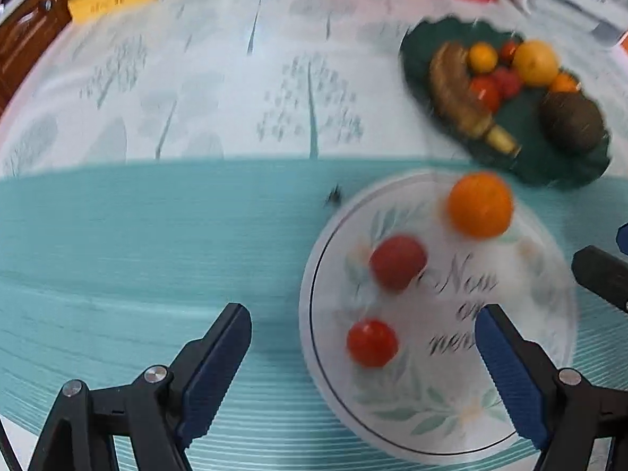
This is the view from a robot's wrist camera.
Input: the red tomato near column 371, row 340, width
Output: Just about 0.03 m.
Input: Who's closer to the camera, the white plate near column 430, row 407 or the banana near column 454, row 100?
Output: It's the white plate.
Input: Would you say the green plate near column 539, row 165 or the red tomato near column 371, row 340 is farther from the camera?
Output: The green plate is deeper.
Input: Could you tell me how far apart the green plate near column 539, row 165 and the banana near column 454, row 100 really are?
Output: 0.10 m or so.
